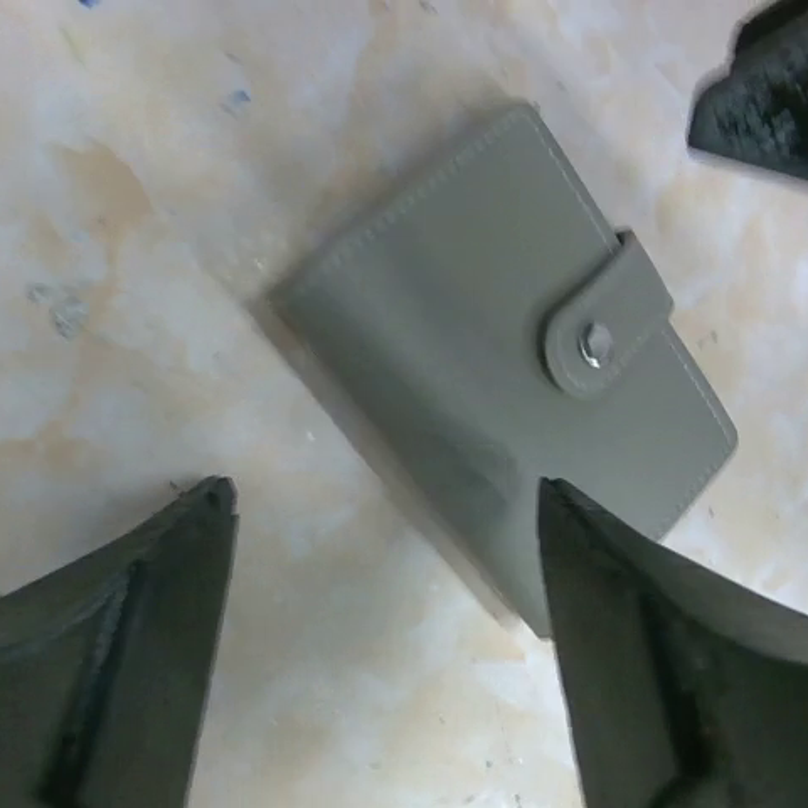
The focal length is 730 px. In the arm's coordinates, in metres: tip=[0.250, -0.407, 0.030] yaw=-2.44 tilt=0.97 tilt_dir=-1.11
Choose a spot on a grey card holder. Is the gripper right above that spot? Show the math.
Grey card holder: pixel (478, 310)
Going straight down, the gripper lands at: (356, 492)
Error right in the picture ≈ 0.022 m
Error up in the picture ≈ 0.040 m
Picture right, in the arm's axes = (cos(yaw), sin(yaw)) = (cos(-2.44), sin(-2.44)) = (-0.764, -0.645)
Picture up, in the arm's axes = (-sin(yaw), cos(yaw)) = (0.645, -0.764)
Move = error right × picture right + error up × picture up = 0.022 × (-0.764, -0.645) + 0.040 × (0.645, -0.764) = (0.009, -0.045) m
Target = tip + move = (0.250, -0.407) + (0.009, -0.045) = (0.259, -0.452) m
Length of the move = √(0.009² + (-0.045)²) = 0.046 m
Lined up (within 0.02 m)? 0.046 ≥ 0.02, so no
